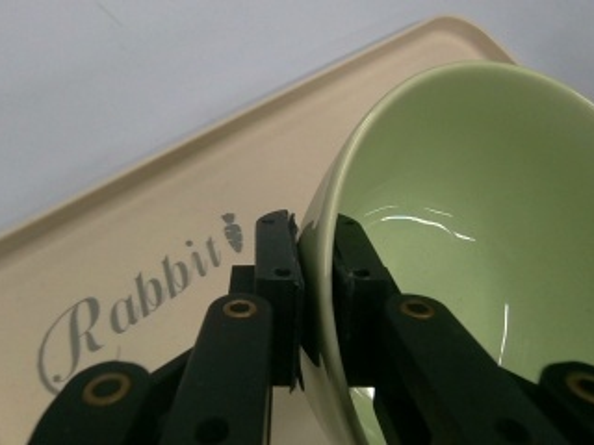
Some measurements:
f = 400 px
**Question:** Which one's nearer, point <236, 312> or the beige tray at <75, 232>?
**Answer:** point <236, 312>

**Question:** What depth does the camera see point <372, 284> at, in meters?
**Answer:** 0.074

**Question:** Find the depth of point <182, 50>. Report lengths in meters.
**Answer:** 0.226

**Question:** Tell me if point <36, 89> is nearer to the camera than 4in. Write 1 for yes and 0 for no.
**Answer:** 0

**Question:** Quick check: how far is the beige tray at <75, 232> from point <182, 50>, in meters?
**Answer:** 0.124

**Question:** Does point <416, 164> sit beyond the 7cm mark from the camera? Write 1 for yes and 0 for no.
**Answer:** 1

